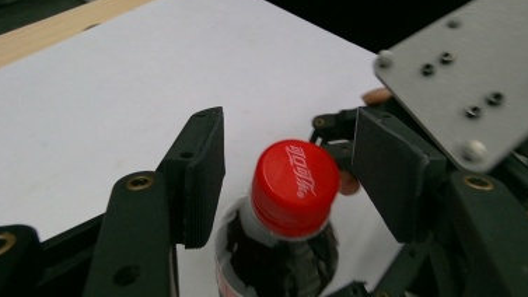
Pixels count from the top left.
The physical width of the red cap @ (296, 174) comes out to 3.1 cm.
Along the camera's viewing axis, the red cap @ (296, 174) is 11.7 cm out.
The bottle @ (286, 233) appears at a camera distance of 11.9 cm.
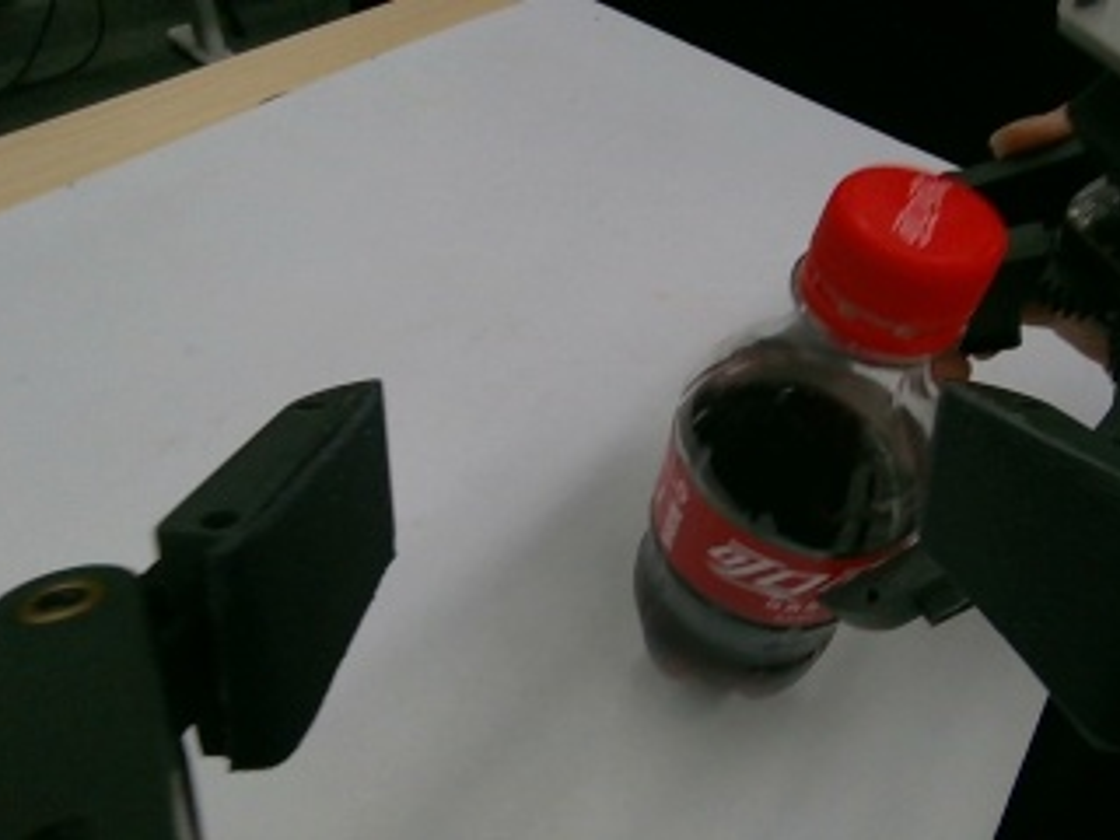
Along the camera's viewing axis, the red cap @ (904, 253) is 12.3 cm out.
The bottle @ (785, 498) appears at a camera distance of 15.7 cm.
